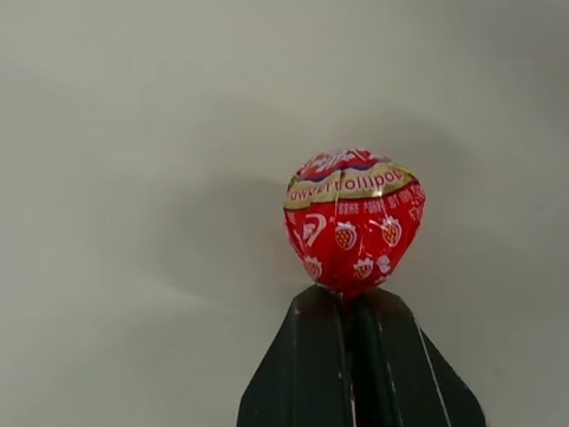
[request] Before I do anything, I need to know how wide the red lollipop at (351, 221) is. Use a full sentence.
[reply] In reality, the red lollipop at (351, 221) is 1.0 in wide.
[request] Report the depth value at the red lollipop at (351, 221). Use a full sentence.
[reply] The red lollipop at (351, 221) appears at a camera distance of 3.2 in.
